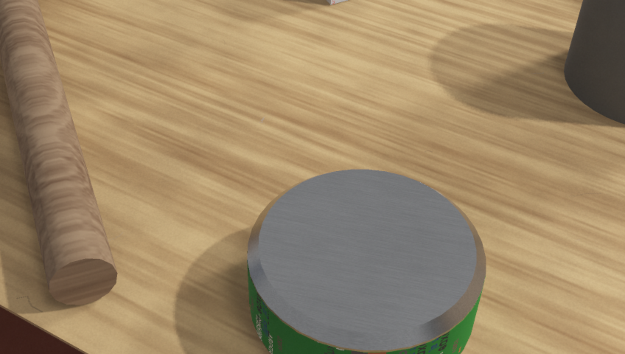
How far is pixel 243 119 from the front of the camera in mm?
390

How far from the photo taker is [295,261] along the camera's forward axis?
0.280 meters

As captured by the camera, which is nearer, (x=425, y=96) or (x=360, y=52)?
(x=425, y=96)

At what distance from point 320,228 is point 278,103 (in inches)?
4.86

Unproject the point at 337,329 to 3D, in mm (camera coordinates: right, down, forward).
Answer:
(8, 49, 260)

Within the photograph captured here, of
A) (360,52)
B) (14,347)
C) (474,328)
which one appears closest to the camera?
(474,328)

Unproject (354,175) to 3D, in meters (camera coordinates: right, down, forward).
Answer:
(0.016, 0.000, 0.312)

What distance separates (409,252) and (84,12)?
26.6 cm

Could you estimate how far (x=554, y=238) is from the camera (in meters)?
0.338

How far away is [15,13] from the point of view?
0.407 metres

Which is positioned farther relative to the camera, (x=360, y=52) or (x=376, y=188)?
(x=360, y=52)

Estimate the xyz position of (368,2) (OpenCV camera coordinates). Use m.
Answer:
(0.032, -0.101, 0.470)

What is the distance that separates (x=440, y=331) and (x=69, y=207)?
0.483ft

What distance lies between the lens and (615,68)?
0.380m

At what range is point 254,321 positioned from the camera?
0.963ft

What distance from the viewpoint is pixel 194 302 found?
1.016ft

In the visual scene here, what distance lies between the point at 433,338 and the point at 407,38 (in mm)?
222

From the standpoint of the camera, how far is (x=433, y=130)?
38.7cm

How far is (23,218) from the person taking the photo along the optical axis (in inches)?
13.37

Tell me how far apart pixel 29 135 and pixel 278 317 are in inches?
5.77

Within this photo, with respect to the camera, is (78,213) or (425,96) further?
(425,96)

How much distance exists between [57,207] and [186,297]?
6.0 cm

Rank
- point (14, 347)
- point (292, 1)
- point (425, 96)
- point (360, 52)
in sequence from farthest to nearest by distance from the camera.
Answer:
point (14, 347) → point (292, 1) → point (360, 52) → point (425, 96)
